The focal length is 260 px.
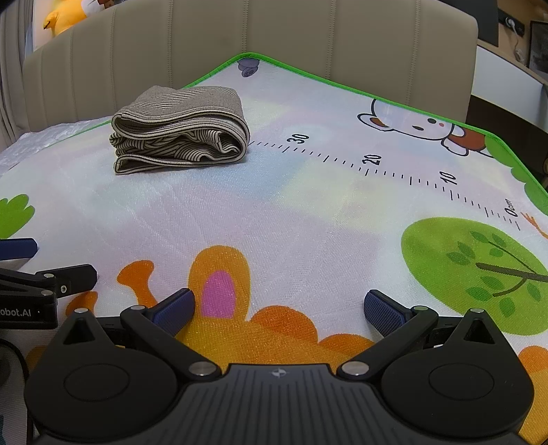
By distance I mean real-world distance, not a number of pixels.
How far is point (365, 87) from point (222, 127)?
42.4 cm

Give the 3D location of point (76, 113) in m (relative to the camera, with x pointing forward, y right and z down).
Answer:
(0.486, -0.493, -0.278)

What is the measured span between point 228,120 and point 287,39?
374 mm

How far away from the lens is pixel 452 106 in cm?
48.2

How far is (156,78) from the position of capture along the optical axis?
46.8 cm

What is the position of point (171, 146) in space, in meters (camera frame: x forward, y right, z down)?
(0.210, -0.087, -0.065)

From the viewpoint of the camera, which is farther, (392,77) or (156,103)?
(392,77)

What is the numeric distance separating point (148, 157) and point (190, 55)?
0.376 meters

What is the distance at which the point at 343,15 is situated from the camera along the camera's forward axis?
0.401 metres

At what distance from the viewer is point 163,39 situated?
42.1 cm

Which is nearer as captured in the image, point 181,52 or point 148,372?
point 148,372

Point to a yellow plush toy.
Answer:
[70,12]

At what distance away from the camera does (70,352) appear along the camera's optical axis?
0.163ft

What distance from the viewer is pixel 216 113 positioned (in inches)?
7.93

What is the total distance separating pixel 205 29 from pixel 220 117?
38.8 centimetres

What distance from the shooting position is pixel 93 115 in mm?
495

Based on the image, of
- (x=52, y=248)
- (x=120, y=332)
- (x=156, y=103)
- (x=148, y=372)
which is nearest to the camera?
(x=148, y=372)

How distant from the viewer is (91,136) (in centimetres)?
34.9
